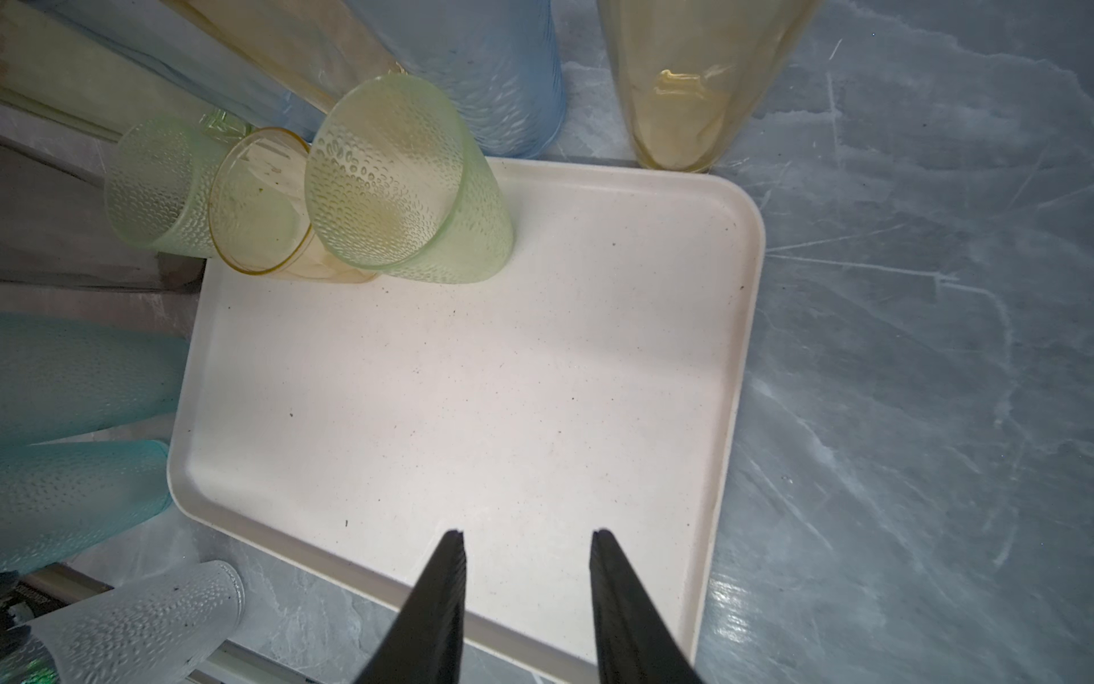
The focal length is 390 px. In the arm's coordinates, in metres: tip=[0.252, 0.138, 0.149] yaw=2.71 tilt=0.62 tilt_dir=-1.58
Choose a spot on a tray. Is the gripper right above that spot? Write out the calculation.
Tray: pixel (522, 407)
Spot straight below the gripper: (594, 444)
Offset right in the picture ~ -0.044 m
Offset up in the picture ~ 0.019 m
Picture right, in the arm's axes = (cos(yaw), sin(yaw)) = (cos(2.71), sin(2.71)) = (-0.908, 0.418)
Picture up, in the arm's axes = (-sin(yaw), cos(yaw)) = (-0.418, -0.908)
Move = offset right * picture right + offset up * picture up = -0.044 * (-0.908, 0.418) + 0.019 * (-0.418, -0.908) = (0.032, -0.036) m
Goal = tip + move = (0.252, 0.138) + (0.032, -0.036) = (0.284, 0.102) m
Length of the move = sqrt(0.032**2 + (-0.036)**2) = 0.048 m
Lined up (within 0.02 m)? 0.048 >= 0.02, so no
